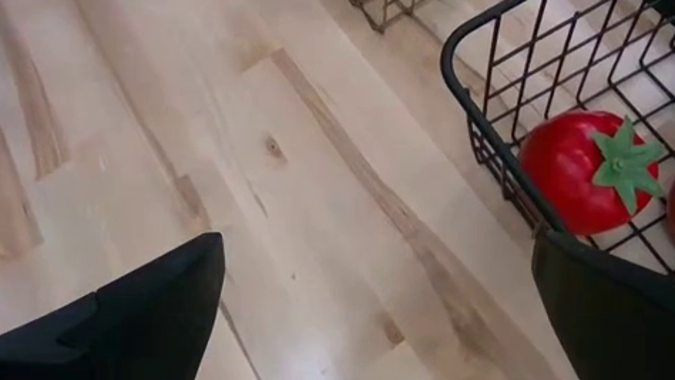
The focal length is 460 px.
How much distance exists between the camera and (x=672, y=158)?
282 mm

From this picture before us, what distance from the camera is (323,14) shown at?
353 mm

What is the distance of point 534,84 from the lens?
1.019 ft

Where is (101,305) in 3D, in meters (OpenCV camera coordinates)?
(-0.036, 0.017, 0.071)

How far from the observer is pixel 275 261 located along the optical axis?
30.1 cm

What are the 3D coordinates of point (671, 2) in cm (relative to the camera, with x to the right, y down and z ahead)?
(22.3, -12.5, 30.0)

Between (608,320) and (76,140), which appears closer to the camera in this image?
(608,320)

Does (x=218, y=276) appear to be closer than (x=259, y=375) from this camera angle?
Yes

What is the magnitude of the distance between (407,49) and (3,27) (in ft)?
1.140

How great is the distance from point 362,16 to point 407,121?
9.5cm

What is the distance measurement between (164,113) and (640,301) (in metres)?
0.334

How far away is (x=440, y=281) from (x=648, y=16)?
0.775ft

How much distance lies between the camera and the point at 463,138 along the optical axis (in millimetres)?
307

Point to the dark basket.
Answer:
(492,97)

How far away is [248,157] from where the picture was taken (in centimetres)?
32.6

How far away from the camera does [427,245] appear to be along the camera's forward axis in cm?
28.9

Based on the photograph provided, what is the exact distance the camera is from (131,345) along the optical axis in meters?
0.070

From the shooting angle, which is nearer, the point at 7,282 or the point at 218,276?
the point at 218,276
